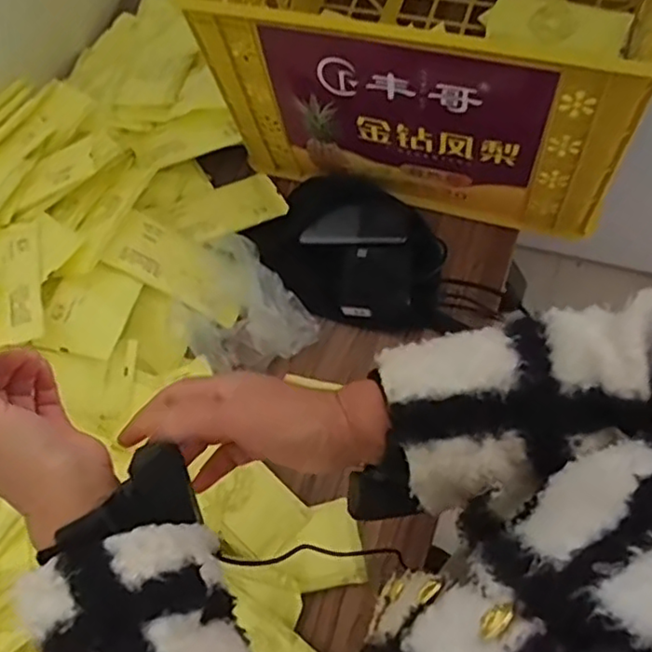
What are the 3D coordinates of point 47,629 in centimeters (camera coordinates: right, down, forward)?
(-14.7, 16.0, 33.8)

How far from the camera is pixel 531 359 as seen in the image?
37.5cm

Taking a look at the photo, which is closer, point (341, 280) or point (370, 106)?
point (370, 106)

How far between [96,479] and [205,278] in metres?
0.387

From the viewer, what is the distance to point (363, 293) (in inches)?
29.93

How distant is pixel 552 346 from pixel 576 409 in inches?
1.62

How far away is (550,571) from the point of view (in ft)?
0.943

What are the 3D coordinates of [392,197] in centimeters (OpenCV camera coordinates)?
(8.4, -16.1, 80.5)

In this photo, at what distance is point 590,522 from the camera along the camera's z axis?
292 millimetres

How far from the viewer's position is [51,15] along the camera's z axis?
1131mm

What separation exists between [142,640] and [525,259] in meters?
1.276

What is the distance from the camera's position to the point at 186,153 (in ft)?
2.762

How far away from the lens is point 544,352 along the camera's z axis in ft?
1.254

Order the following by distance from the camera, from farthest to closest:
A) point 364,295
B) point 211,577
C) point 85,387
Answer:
point 364,295 > point 85,387 > point 211,577

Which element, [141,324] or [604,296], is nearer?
[141,324]

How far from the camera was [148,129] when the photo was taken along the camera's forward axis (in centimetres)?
86.0

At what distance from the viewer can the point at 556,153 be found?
64.1cm

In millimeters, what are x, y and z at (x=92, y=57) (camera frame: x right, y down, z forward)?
(-353, -407, 971)

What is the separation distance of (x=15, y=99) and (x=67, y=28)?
1.437 feet

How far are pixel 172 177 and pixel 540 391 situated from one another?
63.1 cm

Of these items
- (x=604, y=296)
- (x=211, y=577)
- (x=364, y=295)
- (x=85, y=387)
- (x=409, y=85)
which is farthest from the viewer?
(x=604, y=296)

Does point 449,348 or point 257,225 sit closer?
point 449,348

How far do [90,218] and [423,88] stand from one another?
0.395 metres
